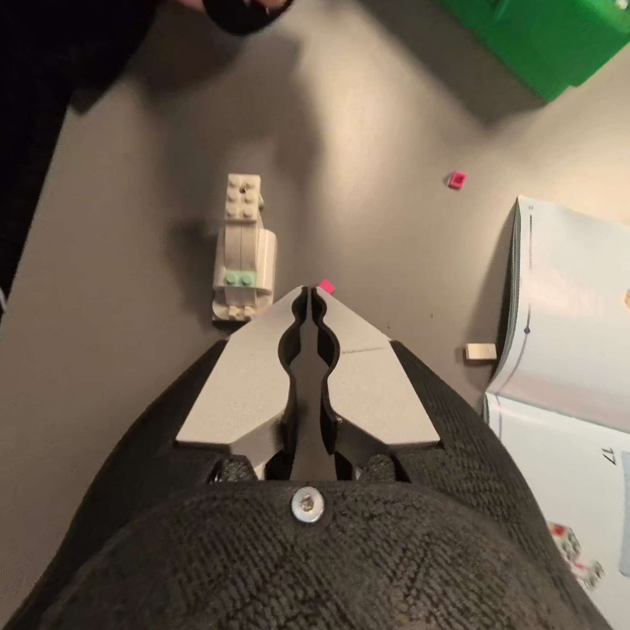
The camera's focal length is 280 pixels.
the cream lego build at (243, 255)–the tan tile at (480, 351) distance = 138 millimetres
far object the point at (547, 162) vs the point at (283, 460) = the point at (547, 162)
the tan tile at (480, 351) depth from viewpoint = 153 millimetres
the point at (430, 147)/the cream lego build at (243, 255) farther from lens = the point at (430, 147)
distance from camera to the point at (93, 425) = 140 millimetres
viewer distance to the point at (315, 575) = 42 millimetres
